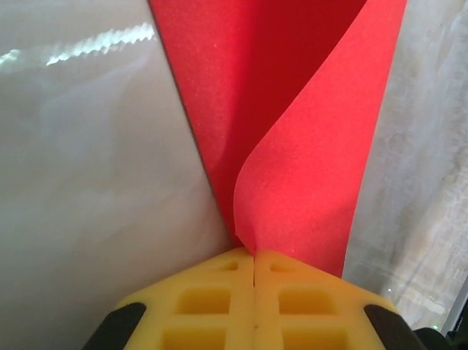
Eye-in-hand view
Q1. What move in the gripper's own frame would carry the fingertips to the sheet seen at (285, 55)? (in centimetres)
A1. right: 0.7 / up: 5.1 / forward: 2.0

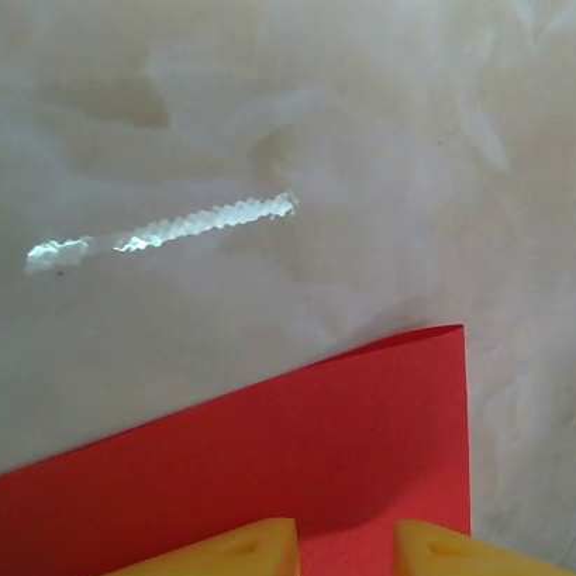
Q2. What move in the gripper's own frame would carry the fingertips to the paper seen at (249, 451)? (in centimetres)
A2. left: 1.4 / up: 2.1 / back: 0.2

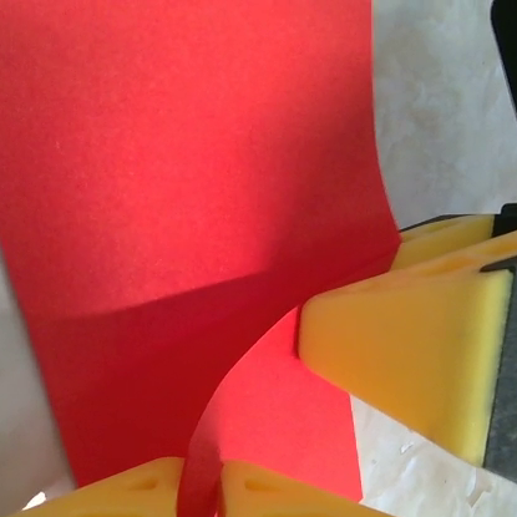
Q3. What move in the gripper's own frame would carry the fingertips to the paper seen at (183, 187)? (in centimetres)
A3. left: 0.5 / up: 4.6 / forward: 4.3

